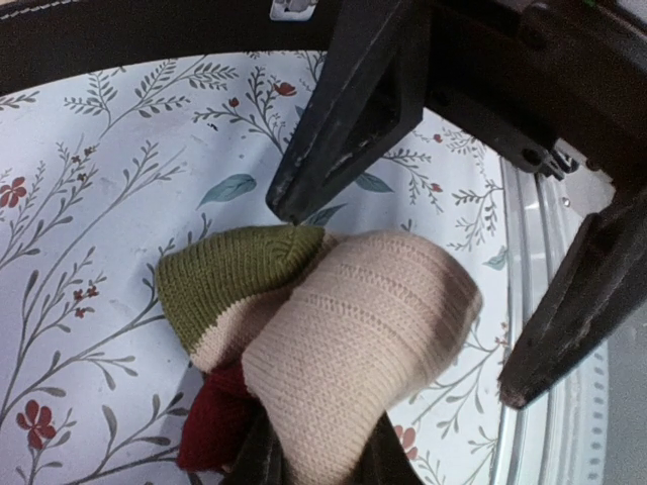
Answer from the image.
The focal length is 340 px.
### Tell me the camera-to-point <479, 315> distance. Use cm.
15.8 cm.

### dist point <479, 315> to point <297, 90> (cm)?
15.0 cm.

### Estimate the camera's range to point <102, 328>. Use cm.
9.6 cm.

